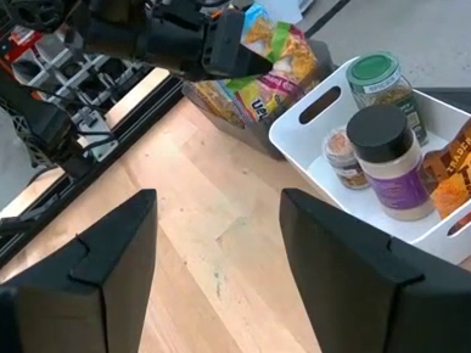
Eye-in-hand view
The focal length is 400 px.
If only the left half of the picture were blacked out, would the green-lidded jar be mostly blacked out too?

no

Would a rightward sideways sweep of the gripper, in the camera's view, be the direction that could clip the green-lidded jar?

yes

